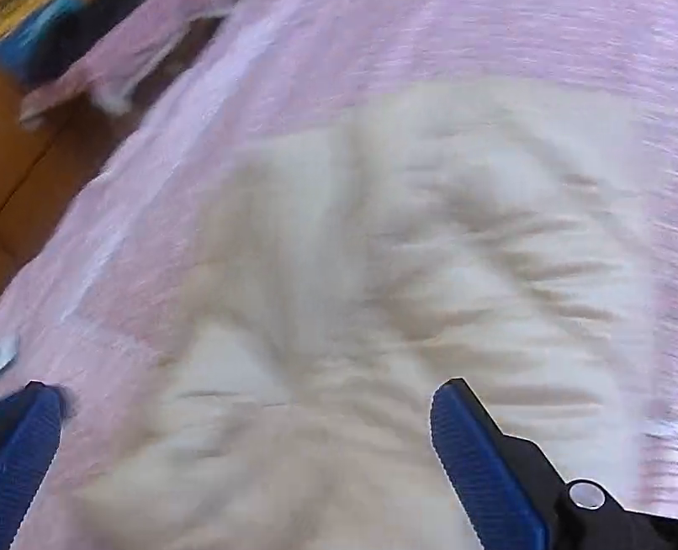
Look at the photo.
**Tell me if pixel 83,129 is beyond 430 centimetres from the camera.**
No.

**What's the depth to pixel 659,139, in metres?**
0.299 metres.

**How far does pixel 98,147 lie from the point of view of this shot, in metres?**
1.911 metres.

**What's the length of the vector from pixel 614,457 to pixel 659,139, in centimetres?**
21.6 centimetres.

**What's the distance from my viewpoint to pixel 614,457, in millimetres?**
203 millimetres.

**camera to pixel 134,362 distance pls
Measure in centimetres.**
44.1 centimetres.

